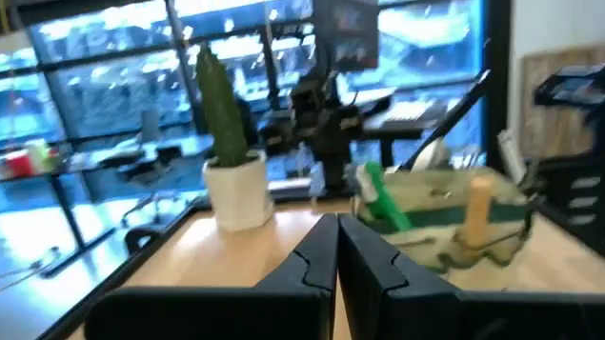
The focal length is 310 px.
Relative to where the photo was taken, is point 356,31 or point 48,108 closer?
point 356,31

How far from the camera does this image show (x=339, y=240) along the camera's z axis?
8.5cm

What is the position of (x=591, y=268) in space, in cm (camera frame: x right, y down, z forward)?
(37.5, 12.8, 39.2)

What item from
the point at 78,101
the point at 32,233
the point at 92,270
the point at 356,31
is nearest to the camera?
the point at 356,31

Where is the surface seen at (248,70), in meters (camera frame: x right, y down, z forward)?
(-0.584, -1.070, 3.341)

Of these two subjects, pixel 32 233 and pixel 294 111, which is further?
pixel 32 233

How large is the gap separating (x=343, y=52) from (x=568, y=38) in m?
2.470

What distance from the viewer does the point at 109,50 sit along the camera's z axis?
3.382 metres

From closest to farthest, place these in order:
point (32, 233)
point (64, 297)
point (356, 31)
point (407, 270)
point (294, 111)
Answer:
point (407, 270), point (294, 111), point (356, 31), point (64, 297), point (32, 233)

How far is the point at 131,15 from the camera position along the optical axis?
10.656 ft

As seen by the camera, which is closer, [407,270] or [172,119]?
[407,270]

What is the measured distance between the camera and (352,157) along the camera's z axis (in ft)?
2.396

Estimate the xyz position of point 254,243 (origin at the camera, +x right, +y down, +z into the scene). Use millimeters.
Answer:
(-92, 142, 598)

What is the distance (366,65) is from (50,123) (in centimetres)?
390.8

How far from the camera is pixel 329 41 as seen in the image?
1.324 meters

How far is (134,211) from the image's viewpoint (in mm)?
3337

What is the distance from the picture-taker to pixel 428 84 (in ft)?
10.557

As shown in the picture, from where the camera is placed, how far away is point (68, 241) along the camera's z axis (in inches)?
115.04

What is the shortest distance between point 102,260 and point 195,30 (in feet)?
7.853

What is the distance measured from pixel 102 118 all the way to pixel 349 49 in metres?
3.368

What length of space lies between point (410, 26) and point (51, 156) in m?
3.298

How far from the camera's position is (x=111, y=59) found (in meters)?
3.409

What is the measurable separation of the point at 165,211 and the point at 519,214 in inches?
131.86
